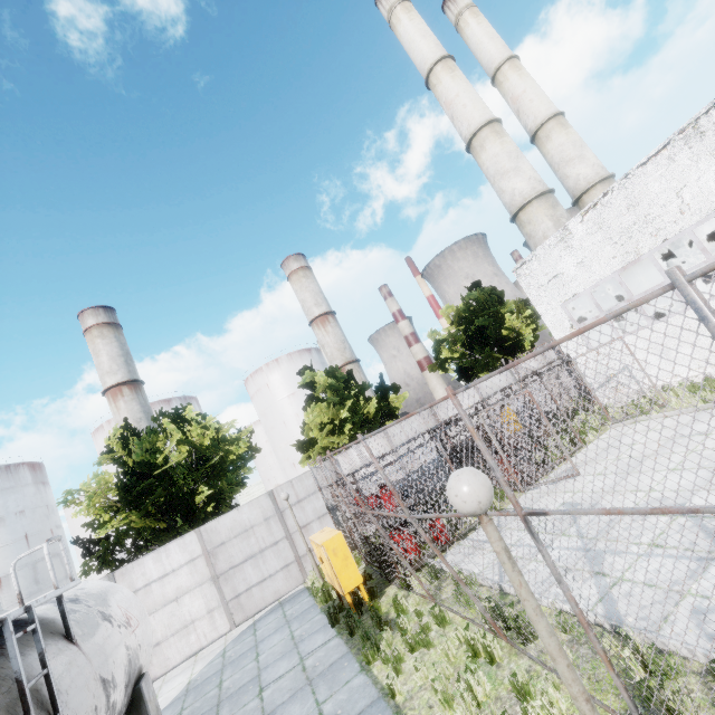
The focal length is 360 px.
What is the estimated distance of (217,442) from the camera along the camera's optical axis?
1703 cm

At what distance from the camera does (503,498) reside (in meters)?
11.8

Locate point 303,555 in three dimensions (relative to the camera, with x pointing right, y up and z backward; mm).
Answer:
(-2156, -7891, -14227)

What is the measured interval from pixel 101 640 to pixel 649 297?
911 centimetres

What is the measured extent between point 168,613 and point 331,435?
29.3 feet

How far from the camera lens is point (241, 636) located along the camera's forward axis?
38.8ft

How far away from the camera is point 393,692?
590cm

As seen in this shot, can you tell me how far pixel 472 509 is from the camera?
2.38 metres

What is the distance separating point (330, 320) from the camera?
6919 cm

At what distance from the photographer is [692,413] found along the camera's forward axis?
36.6 ft

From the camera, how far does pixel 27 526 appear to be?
260ft

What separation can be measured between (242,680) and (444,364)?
20080 millimetres

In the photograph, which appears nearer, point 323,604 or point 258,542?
point 323,604

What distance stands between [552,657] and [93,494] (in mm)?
18749

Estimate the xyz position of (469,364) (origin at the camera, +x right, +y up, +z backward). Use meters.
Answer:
(7.67, -0.50, -24.44)

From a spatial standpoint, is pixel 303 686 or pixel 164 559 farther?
pixel 164 559

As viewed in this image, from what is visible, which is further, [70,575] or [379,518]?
[379,518]

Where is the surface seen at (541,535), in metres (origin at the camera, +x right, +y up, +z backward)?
(4.40, -4.27, -8.56)

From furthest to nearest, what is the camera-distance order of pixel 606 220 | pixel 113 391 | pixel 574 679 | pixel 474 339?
pixel 113 391 > pixel 474 339 > pixel 606 220 > pixel 574 679

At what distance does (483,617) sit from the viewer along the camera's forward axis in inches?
240

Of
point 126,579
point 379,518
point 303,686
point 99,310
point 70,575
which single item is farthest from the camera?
point 99,310

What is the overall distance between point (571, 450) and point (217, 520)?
528 inches

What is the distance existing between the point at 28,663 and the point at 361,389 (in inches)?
601
